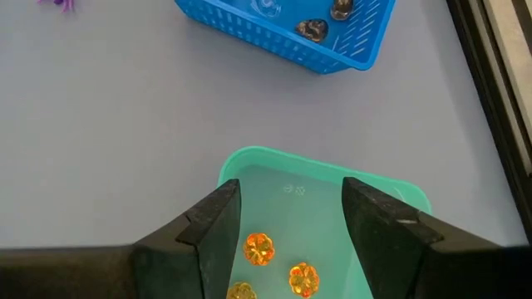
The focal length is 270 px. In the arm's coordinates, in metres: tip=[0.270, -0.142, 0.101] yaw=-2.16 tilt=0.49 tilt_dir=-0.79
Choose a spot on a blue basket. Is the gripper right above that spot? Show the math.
Blue basket: pixel (261, 21)
Spot straight below the gripper: (264, 190)
Offset right in the image ~ -0.009 m
Offset up in the image ~ 0.103 m
Image right, in the arm's axes = (cos(yaw), sin(yaw)) = (cos(-2.16), sin(-2.16)) = (-0.556, -0.831)
Image up, in the arm's axes = (-sin(yaw), cos(yaw)) = (0.831, -0.556)
Move = offset right * image right + offset up * image up = -0.009 * (-0.556, -0.831) + 0.103 * (0.831, -0.556) = (0.091, -0.050) m
New position = tip + move = (0.270, -0.142) + (0.091, -0.050) = (0.361, -0.192) m
Distance to move = sqrt(0.091**2 + (-0.050)**2) = 0.104 m
Lined up (within 0.02 m)? 0.104 >= 0.02, so no
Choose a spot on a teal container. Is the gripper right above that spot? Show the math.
Teal container: pixel (291, 183)
Spot straight below the gripper: (264, 190)
Offset right in the image ~ 0.021 m
Offset up in the image ~ 0.005 m
Image right, in the arm's axes = (cos(yaw), sin(yaw)) = (cos(-2.16), sin(-2.16)) = (-0.556, -0.831)
Image up, in the arm's axes = (-sin(yaw), cos(yaw)) = (0.831, -0.556)
Move = offset right * image right + offset up * image up = 0.021 * (-0.556, -0.831) + 0.005 * (0.831, -0.556) = (-0.008, -0.020) m
New position = tip + move = (0.270, -0.142) + (-0.008, -0.020) = (0.262, -0.162) m
Distance to move = sqrt((-0.008)**2 + (-0.020)**2) = 0.022 m
Lined up (within 0.02 m)? 0.022 >= 0.02, so no
